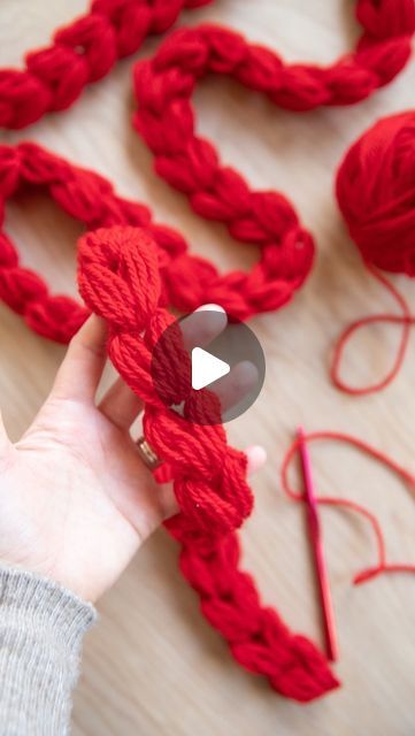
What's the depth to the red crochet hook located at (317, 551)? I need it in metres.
It's 0.680 m away.
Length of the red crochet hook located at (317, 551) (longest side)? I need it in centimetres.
About 14.5 cm, I think.
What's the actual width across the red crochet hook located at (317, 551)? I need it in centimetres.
It measures about 0.6 cm.
